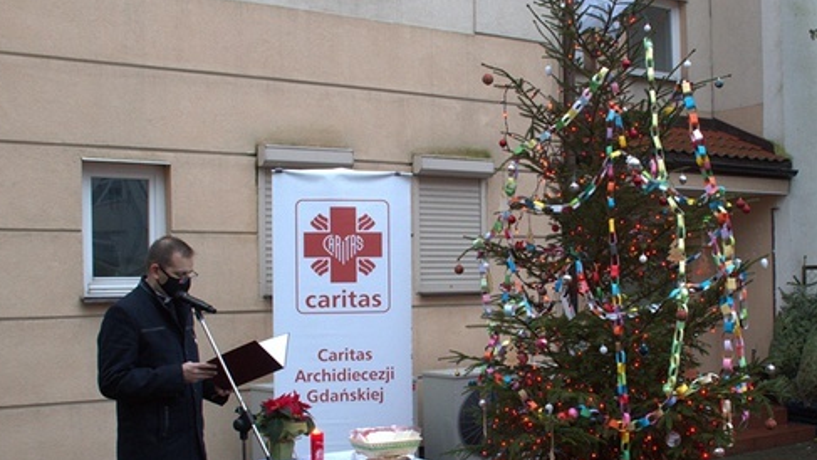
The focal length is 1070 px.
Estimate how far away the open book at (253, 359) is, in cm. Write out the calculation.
Opposite edges: (212, 379), (288, 348)
True size ≈ 39.9 cm
Size in the image = √((288 - 212)² + (379 - 348)²) = 82 px
Depth = focal length × true size / size in the image = 1070 × 39.9 / 82 = 520.6 cm
